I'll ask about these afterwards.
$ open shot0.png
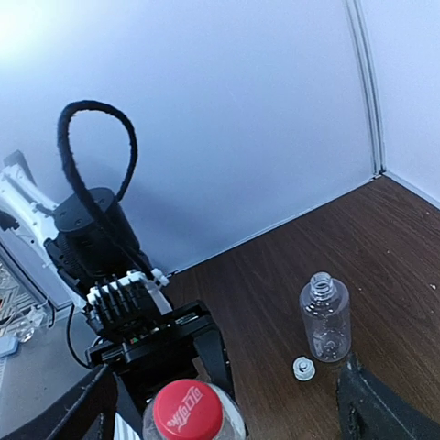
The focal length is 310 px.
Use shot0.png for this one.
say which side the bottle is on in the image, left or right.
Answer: Right
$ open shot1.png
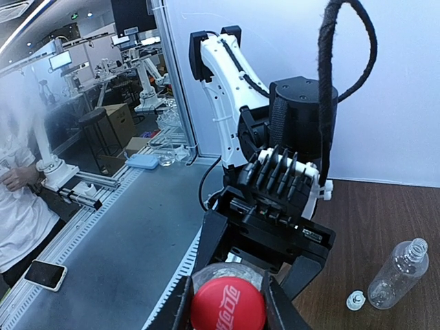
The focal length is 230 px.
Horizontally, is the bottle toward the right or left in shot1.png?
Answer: Right
